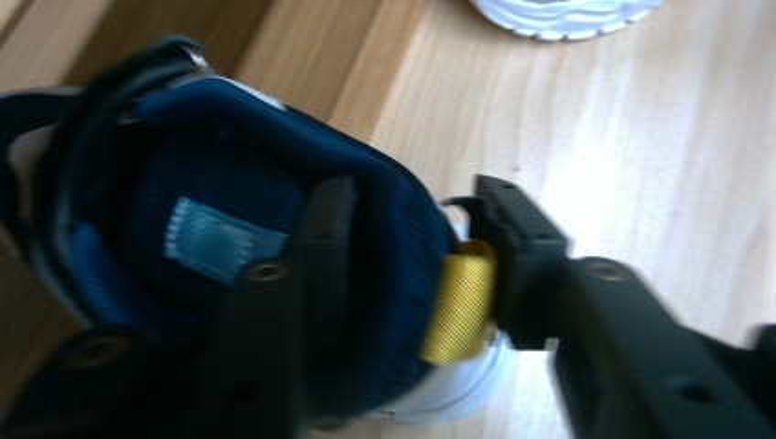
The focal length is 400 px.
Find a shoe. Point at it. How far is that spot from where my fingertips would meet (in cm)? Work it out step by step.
Where the fingertips would meet: at (405, 202), depth ≈ 10.8 cm
Shoe: at (551, 21), depth ≈ 19.5 cm
Forward = object depth - fingertip depth = 19.5 - 10.8 = 8.7 cm
Right of the fingertips ≈ 7.6 cm
Down from the fingertips ≈ -9.3 cm
Straight-line distance = √(forward² + right² + down²) = √(8.7² + 7.6² + (-9.3)²) = 14.8 cm
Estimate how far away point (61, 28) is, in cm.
21.6
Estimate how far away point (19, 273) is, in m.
0.187
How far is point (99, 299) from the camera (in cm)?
10.5
